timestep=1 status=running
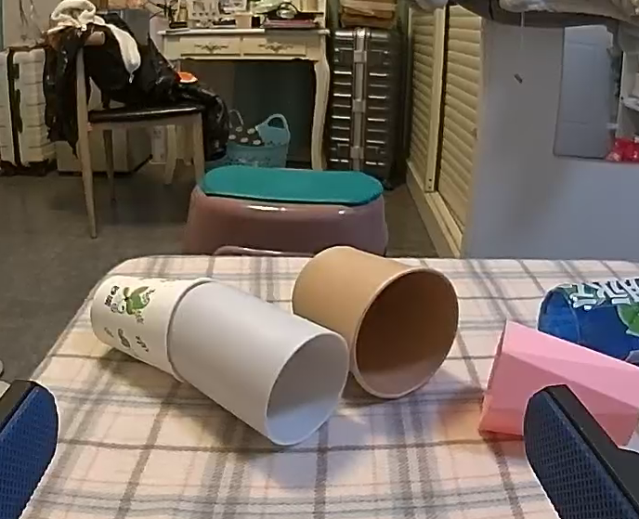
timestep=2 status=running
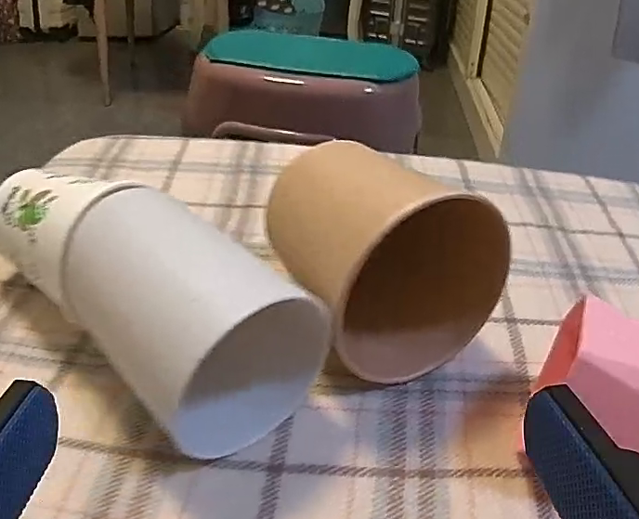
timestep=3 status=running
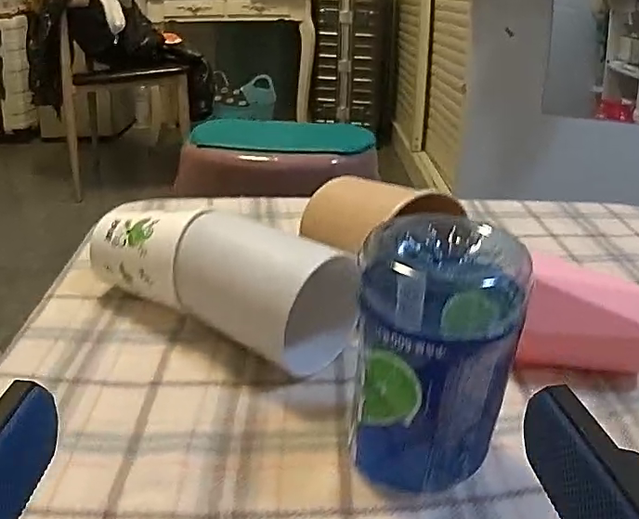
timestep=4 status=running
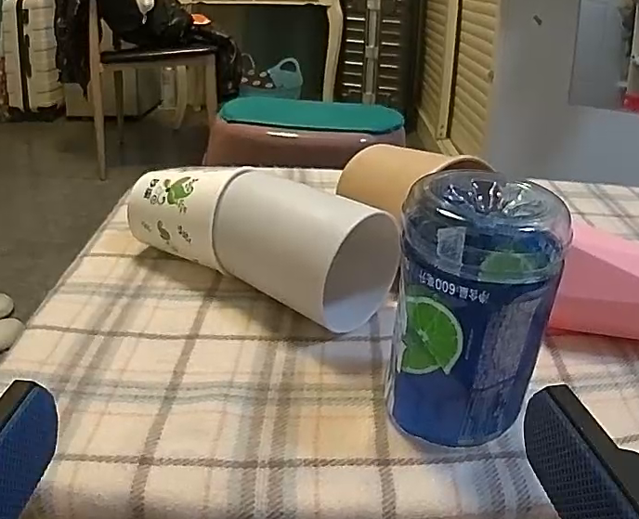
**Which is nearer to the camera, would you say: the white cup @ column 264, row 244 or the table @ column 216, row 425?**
table

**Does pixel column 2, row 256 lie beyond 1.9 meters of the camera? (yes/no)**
No.

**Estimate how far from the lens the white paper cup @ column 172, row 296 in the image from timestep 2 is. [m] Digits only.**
0.19

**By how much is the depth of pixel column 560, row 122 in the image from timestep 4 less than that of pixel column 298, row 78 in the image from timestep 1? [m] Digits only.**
1.19

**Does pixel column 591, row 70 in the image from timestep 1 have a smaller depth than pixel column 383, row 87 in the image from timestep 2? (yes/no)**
No.

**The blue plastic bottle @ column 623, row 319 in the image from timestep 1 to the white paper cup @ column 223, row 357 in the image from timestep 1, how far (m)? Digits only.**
0.27

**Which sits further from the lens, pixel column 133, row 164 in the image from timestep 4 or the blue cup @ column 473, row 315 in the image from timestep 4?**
pixel column 133, row 164 in the image from timestep 4

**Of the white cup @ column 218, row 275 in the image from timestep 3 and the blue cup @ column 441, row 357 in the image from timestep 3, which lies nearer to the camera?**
blue cup

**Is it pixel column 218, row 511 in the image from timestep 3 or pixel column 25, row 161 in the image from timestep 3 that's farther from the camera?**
pixel column 25, row 161 in the image from timestep 3

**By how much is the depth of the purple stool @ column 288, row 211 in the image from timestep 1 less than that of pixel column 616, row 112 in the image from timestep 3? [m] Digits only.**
0.56

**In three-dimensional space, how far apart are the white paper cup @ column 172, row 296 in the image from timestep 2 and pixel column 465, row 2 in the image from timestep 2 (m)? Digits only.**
2.24

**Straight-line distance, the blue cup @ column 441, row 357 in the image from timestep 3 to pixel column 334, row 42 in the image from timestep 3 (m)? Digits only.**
2.34

